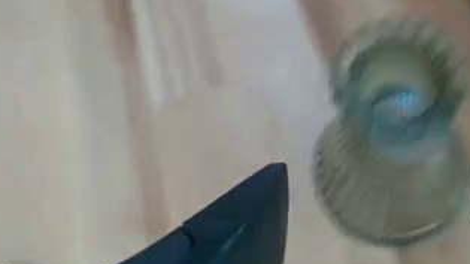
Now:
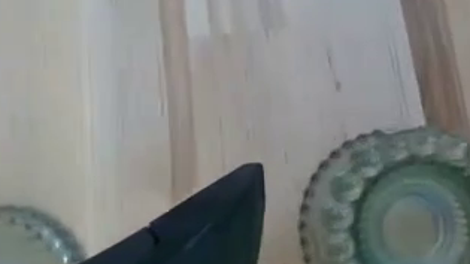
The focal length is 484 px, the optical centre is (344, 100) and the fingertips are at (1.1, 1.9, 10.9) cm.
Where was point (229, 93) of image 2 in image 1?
[185, 142]
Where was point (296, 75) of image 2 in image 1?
[240, 118]
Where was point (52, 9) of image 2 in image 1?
[35, 104]
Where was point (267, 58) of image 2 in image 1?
[215, 109]
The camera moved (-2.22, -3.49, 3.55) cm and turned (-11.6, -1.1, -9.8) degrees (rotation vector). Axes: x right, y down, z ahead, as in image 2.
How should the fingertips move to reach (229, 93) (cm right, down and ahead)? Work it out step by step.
Same point in image 1: (185, 142)
Lens distortion: small
With the camera's turn undone = (185, 142) rotated by (11.6, 1.1, 9.8) degrees = (197, 17)
Parallax in y = 17 − 93 = -76 px
Pixels from centre = 17 − 100 = -83 px
Depth = (focal length × move down − pixels from centre × move ahead) ÷ parallax = (484 × (-3.49) − (-83) × 3.55) ÷ (-76) = (-1689.16 − (-294.65)) ÷ (-76) = -1394.51 ÷ (-76) = 18.3 cm
Right of the camera = (x − centre x) × depth ÷ focal length = (229 − 344) × 18.3 ÷ 484 = -4.3 cm
Down from the camera = (y − centre y) × depth ÷ focal length = (93 − 100) × 18.3 ÷ 484 = -0.3 cm
Offset = (right, down, depth) − fingertips = (-4.3, -0.3, 18.3) − (1.1, 1.9, 10.9) = (-5.4, -2.2, 7.4) cm
Would closing now pinch that exact spot? no
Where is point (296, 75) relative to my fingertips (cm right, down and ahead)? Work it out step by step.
Same point in image 1: (240, 118)
Lens distortion: small
With the camera's turn undone = (240, 118) rotated by (11.6, 1.1, 9.8) degrees = (255, 2)
Parallax in y = 2 − 75 = -73 px
Pixels from centre = 2 − 100 = -98 px
Depth = (focal length × move down − pixels from centre × move ahead) ÷ parallax = (484 × (-3.49) − (-98) × 3.55) ÷ (-73) = (-1689.16 − (-347.9)) ÷ (-73) = -1341.26 ÷ (-73) = 18.4 cm
Right of the camera = (x − centre x) × depth ÷ focal length = (296 − 344) × 18.4 ÷ 484 = -1.8 cm
Down from the camera = (y − centre y) × depth ÷ focal length = (75 − 100) × 18.4 ÷ 484 = -1.0 cm
Offset = (right, down, depth) − fingertips = (-1.8, -1.0, 18.4) − (1.1, 1.9, 10.9) = (-2.9, -2.9, 7.5) cm
Would closing now pinch that exact spot? no
